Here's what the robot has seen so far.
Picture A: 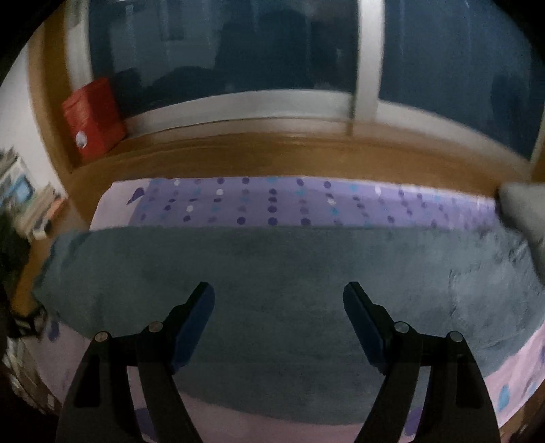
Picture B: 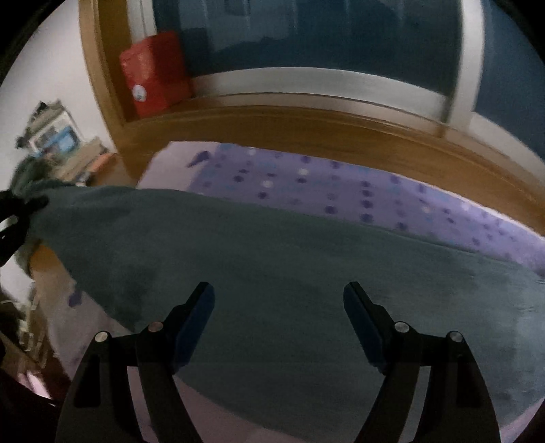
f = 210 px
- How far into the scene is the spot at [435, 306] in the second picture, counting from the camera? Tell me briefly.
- 14.1 centimetres or so.
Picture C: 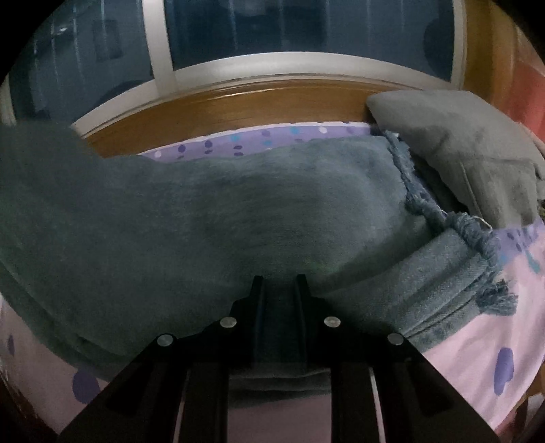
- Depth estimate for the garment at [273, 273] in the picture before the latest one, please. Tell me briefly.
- That's 18.2 centimetres.
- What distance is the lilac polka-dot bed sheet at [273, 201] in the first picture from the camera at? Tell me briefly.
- It's 29.0 centimetres away.
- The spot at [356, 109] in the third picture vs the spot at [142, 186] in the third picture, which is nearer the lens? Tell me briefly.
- I'd say the spot at [142, 186] in the third picture.
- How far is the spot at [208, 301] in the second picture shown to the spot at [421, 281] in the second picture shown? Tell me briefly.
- It's about 18.5 centimetres.
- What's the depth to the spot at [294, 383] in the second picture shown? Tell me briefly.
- Around 12.2 centimetres.
